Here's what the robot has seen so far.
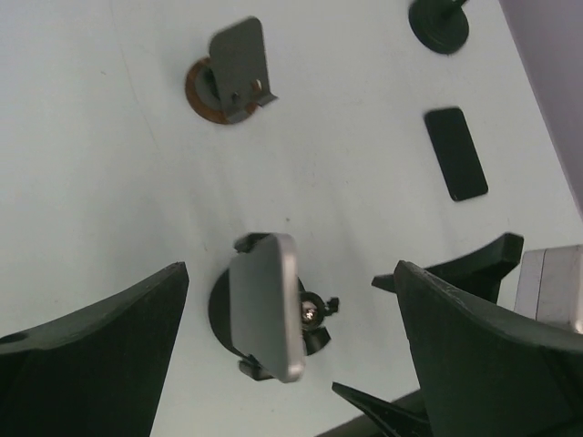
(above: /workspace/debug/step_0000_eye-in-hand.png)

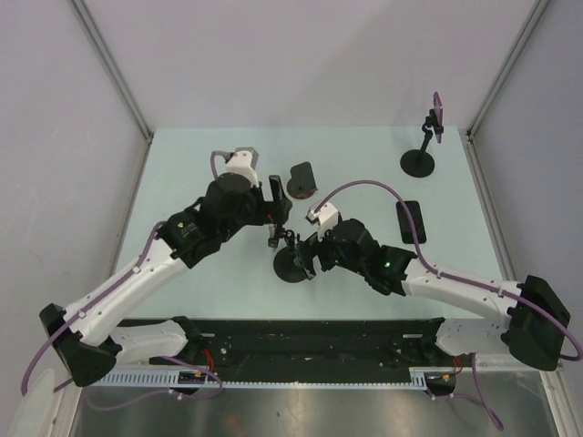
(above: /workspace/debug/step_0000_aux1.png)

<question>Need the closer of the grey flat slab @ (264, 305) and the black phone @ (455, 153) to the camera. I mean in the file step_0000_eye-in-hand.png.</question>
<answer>The grey flat slab</answer>
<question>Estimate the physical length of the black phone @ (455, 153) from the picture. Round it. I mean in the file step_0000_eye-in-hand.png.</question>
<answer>Roughly 15 cm</answer>
